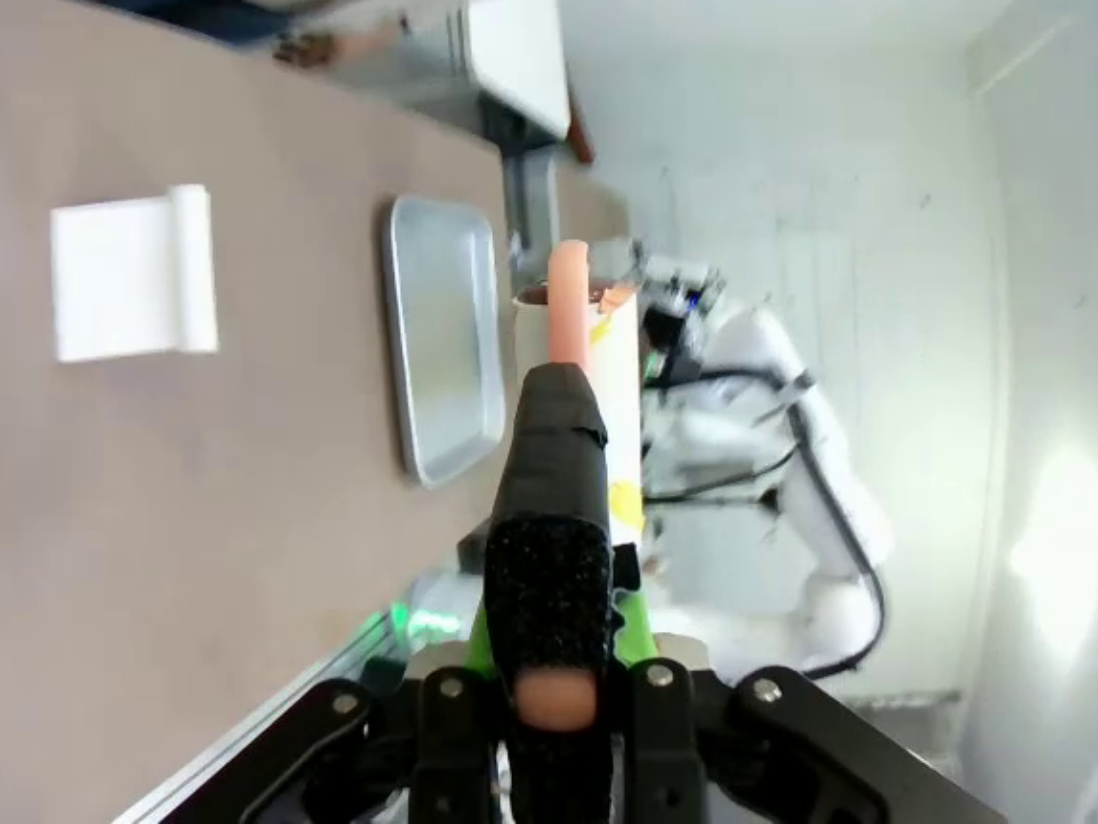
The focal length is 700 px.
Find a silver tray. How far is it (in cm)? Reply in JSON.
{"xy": [435, 244], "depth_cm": 93.3}
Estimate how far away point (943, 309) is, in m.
3.036
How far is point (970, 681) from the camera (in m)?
3.154
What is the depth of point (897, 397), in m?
3.211
